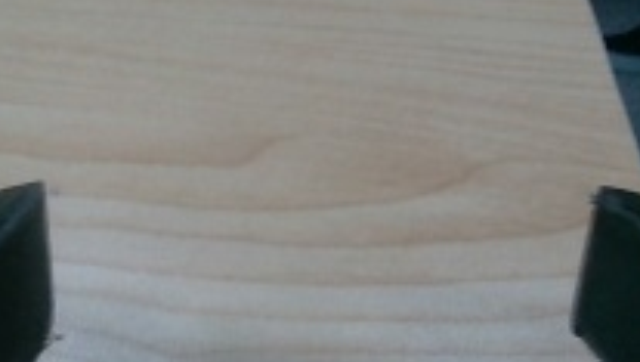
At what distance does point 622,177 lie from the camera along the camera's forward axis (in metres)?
0.175

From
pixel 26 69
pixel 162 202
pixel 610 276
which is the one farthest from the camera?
pixel 26 69

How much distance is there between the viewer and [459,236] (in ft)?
0.516

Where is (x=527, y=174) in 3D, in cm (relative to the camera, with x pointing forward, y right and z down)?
(17.3, 5.1, -0.1)

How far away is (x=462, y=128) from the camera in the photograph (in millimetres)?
184

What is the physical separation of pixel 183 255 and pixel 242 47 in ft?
0.260

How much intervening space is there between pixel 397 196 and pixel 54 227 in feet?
0.266

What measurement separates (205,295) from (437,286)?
0.163 ft

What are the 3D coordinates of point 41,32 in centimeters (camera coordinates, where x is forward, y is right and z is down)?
(20.2, -8.7, -4.6)

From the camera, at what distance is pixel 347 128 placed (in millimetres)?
180

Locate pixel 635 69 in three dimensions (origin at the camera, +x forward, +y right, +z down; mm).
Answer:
(1316, 579, -206)

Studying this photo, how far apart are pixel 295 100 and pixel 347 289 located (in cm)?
6.3

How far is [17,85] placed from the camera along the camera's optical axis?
184 millimetres

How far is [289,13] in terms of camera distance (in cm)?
21.7

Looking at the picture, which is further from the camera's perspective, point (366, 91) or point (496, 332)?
point (366, 91)

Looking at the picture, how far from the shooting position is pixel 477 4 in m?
0.228

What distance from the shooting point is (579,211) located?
0.166 metres

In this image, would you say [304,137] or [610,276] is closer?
[610,276]

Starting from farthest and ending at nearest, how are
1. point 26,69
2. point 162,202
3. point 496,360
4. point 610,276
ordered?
point 26,69, point 162,202, point 496,360, point 610,276

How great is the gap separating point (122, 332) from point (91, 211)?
0.035 metres

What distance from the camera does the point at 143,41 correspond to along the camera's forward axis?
202mm

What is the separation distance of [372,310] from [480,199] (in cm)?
4.3

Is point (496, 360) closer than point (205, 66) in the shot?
Yes
